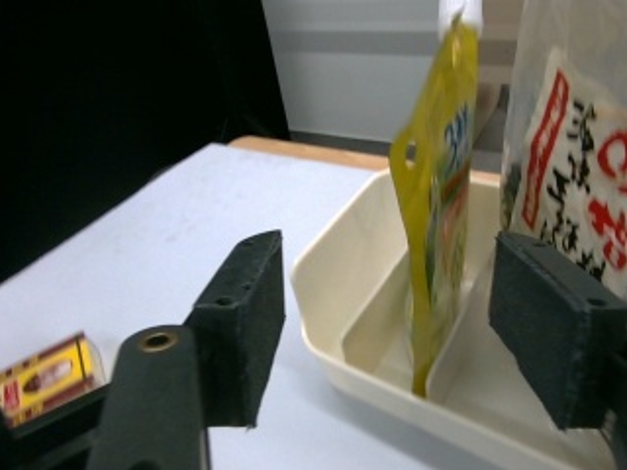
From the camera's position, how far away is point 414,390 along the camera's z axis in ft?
0.700

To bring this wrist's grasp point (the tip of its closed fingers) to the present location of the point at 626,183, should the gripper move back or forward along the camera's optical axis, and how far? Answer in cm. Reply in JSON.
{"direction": "forward", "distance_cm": 3.4}

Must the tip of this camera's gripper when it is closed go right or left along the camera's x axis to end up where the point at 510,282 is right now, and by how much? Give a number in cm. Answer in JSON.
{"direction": "right", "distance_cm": 2.3}

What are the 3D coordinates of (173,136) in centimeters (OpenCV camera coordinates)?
(-51.7, -36.9, 163.6)

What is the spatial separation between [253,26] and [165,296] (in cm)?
125.3

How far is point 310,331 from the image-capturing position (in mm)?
266

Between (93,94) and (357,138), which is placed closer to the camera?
(93,94)

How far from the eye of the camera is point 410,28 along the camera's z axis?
131.5 centimetres

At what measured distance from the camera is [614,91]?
0.473 feet

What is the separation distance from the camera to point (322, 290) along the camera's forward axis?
10.81 inches

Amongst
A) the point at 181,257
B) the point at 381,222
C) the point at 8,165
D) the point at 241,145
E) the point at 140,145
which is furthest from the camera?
the point at 140,145

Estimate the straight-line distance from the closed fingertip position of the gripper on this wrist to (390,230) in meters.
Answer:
0.219

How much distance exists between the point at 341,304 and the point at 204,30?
4.359 feet

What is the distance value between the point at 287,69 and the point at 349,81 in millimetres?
263

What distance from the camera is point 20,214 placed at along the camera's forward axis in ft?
4.253

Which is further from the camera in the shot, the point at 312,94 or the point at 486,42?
the point at 312,94

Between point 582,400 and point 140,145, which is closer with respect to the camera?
point 582,400

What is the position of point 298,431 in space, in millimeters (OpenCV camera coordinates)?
(-9, 123, 267)

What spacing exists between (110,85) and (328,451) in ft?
4.709

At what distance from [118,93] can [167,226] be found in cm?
113.4

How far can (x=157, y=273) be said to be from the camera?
41.9cm

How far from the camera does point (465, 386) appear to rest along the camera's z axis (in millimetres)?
262

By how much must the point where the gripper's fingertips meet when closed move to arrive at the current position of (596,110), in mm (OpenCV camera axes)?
(88, -54, 40)

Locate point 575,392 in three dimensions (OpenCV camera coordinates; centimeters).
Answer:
(4.4, 2.7, 6.8)

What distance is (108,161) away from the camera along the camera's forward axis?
4.809 ft

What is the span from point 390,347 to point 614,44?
218 mm

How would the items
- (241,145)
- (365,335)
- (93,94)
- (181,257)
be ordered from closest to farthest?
(365,335) < (181,257) < (241,145) < (93,94)
